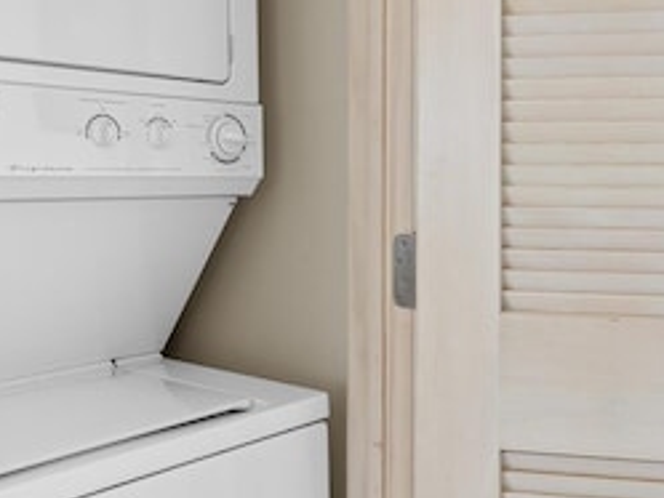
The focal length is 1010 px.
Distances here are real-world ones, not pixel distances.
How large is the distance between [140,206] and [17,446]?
16.1 inches

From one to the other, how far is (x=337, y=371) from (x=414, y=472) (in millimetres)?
334

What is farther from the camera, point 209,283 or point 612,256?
point 209,283

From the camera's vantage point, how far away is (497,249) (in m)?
1.28

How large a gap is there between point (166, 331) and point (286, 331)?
0.67ft

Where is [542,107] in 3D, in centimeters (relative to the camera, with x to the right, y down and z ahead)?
(27, -18, 124)

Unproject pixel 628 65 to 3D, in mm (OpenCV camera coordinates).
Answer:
(363, -226, 1196)

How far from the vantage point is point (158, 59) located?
1461 millimetres

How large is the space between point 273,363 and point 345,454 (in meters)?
0.21

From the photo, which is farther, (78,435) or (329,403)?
(329,403)

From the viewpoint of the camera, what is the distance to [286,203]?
1710mm

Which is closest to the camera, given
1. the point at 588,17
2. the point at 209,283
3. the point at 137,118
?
the point at 588,17

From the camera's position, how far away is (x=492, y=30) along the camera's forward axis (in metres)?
1.25

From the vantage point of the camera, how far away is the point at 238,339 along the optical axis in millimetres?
1783

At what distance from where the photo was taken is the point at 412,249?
136 cm

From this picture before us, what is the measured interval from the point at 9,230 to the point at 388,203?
50cm

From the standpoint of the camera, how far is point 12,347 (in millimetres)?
1467

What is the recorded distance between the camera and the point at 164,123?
147 centimetres

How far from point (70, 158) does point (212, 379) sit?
46cm

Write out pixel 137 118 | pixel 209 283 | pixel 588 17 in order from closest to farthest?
pixel 588 17
pixel 137 118
pixel 209 283

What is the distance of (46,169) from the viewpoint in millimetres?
1327

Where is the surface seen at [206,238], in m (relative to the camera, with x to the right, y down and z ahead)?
(-0.20, -0.02, 1.66)

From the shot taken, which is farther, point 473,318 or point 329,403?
point 329,403
